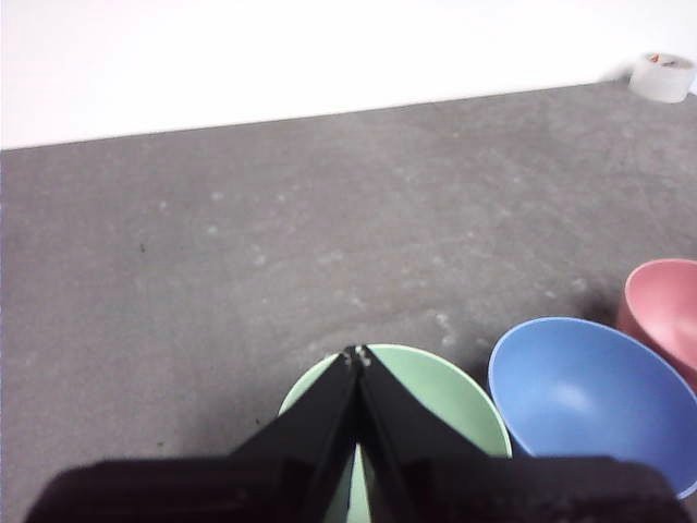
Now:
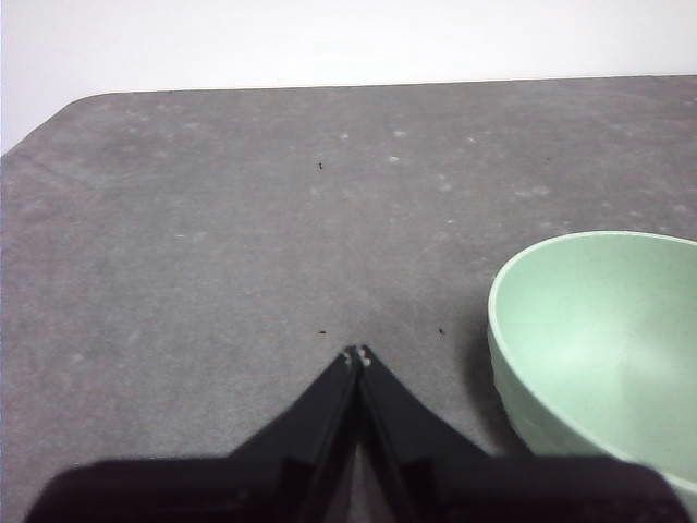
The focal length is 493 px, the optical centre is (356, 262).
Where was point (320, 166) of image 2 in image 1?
[142, 248]
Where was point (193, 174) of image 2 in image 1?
[11, 278]
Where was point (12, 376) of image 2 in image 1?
out of view
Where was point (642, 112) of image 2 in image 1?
[419, 151]
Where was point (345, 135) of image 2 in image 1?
[164, 203]
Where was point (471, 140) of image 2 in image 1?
[281, 198]
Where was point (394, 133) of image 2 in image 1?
[212, 196]
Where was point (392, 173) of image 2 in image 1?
[212, 249]
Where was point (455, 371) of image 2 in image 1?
hidden
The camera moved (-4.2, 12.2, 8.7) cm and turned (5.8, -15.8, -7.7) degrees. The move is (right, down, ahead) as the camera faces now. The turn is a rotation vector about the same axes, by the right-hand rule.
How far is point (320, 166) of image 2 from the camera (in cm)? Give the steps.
Same point in image 1: (142, 248)
Lens distortion: small
Corrected for the turn = (142, 248) rotated by (-5.8, 15.8, 7.7) degrees = (290, 280)
Parallax in y = 280 - 166 = 114 px
Pixels from centre = 280 - 262 = 18 px
Depth = (focal length * move down - pixels from centre * move ahead) / parallax = (493 * 12.2 - 18 * 8.7) / 114 = (6014.6 - 156.6) / 114 = 5858 / 114 = 51.4 cm
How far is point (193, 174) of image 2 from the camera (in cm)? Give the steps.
Same point in image 1: (11, 278)
Lens distortion: small
Corrected for the turn = (11, 278) rotated by (-5.8, 15.8, 7.7) degrees = (181, 291)
Parallax in y = 291 - 174 = 117 px
Pixels from centre = 291 - 262 = 29 px
Depth = (focal length * move down - pixels from centre * move ahead) / parallax = (493 * 12.2 - 29 * 8.7) / 117 = (6014.6 - 252.3) / 117 = 5762.3 / 117 = 49.3 cm
